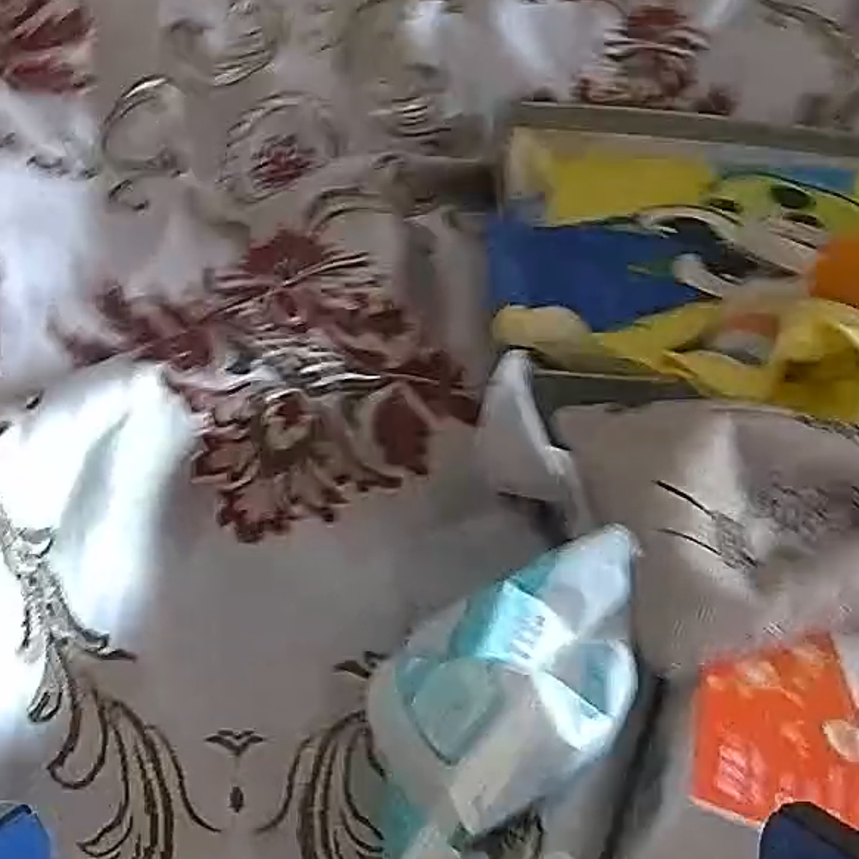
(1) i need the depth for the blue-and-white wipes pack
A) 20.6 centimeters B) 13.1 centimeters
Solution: A)
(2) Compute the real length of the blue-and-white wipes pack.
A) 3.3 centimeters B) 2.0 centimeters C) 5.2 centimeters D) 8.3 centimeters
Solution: D)
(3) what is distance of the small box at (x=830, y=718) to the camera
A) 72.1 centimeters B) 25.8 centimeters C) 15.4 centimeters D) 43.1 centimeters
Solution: B)
